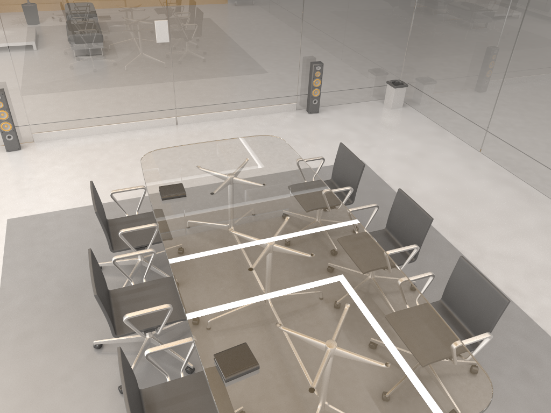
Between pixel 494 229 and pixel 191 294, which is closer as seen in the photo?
pixel 191 294

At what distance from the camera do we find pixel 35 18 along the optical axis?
5.02m

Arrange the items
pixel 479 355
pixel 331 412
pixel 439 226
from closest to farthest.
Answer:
1. pixel 331 412
2. pixel 479 355
3. pixel 439 226

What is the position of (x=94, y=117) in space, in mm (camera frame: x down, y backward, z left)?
(-1086, -5819, 2202)

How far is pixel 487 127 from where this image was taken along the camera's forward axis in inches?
228

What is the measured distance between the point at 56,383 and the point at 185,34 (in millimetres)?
4133

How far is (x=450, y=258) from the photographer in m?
4.26

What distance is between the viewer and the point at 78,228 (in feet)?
14.4

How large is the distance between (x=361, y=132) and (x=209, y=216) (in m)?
3.49

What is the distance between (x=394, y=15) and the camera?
658 cm

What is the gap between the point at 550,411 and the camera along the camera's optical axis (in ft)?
10.0

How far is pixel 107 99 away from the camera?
5752mm

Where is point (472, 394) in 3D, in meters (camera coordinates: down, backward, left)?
(0.91, -2.30, -0.95)

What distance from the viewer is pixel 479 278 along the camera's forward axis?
2914 mm

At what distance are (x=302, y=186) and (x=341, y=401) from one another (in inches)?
74.4

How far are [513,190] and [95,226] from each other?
440cm

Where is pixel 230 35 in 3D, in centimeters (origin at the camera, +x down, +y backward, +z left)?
(-211, -588, 56)

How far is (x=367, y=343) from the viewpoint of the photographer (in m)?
2.53

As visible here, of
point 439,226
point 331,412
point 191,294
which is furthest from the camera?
point 439,226

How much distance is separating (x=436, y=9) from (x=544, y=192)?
9.11ft

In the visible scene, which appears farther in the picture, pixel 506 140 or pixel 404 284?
pixel 506 140

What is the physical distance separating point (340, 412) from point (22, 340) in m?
2.35

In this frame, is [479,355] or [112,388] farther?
[479,355]
